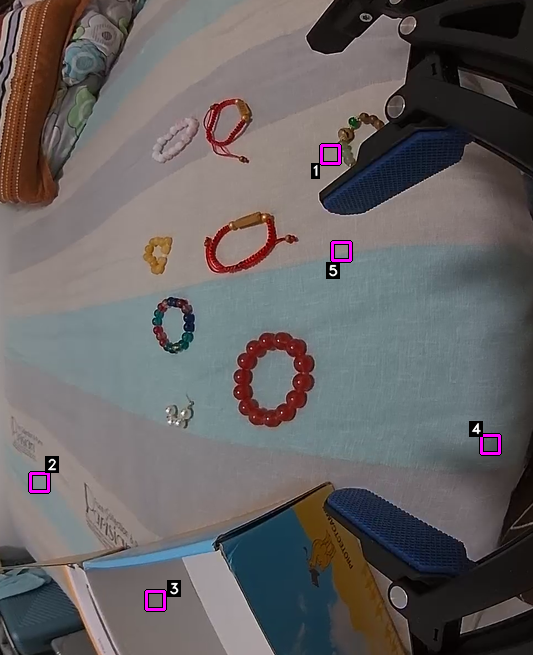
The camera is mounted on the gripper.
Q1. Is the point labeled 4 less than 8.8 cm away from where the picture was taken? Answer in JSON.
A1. {"answer": false}

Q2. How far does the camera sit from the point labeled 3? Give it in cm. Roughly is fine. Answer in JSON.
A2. {"answer_cm": 26}

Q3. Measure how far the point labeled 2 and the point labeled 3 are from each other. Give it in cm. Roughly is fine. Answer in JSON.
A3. {"answer_cm": 69}

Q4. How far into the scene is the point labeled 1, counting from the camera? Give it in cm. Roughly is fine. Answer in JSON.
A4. {"answer_cm": 24}

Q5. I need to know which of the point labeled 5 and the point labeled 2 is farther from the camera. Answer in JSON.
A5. {"answer": "point labeled 2"}

